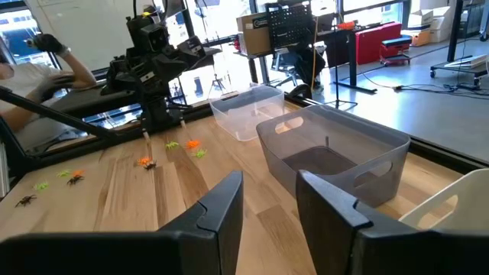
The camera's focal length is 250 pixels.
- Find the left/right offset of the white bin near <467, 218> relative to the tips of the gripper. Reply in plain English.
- To be in line with the white bin near <467, 218>, the fingertips should slide 20.4 cm to the right.
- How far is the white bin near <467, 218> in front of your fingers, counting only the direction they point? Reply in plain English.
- The axial distance from the jaws to the white bin near <467, 218> is 10.2 cm.
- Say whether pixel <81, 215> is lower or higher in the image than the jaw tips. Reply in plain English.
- Pixel <81, 215> is lower in the image.
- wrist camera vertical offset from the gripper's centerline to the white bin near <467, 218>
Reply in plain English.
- To bring the jaws onto the white bin near <467, 218> vertically in the wrist view, the gripper should travel 10.3 cm down.
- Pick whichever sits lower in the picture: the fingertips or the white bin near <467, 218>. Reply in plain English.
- In the picture, the white bin near <467, 218> appears lower than the fingertips.
